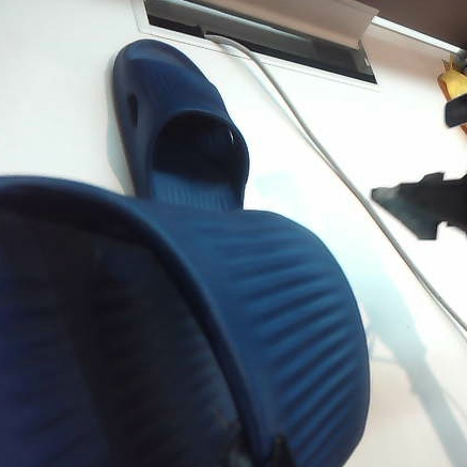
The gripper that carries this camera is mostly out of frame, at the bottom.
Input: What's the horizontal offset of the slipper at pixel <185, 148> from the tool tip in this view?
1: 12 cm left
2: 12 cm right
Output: 1
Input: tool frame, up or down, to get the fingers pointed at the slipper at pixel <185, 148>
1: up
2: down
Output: 2
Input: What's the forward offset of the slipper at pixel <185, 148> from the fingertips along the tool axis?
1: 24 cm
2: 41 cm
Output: 2
